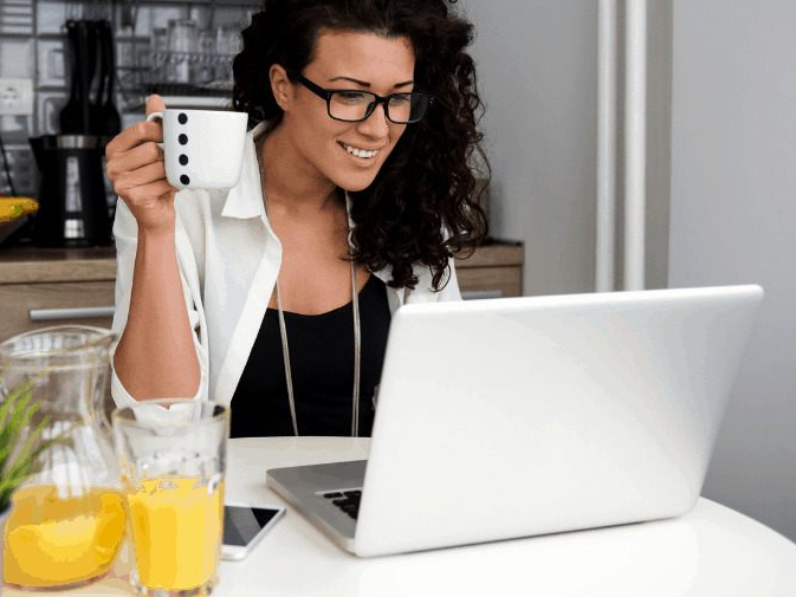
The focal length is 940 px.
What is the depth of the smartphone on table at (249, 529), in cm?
79.2
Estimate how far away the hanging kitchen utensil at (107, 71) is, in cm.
247.1
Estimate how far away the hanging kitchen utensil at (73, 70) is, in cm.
246.5
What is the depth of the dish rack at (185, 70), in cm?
240.4
